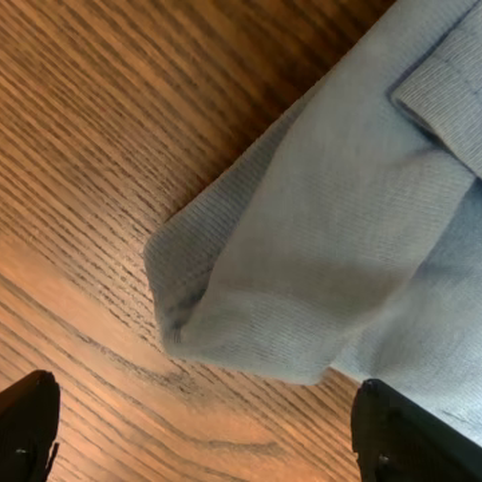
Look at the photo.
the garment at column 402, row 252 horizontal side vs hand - right
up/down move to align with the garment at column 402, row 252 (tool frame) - 28 millimetres up
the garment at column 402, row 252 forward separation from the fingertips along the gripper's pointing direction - 14 millimetres
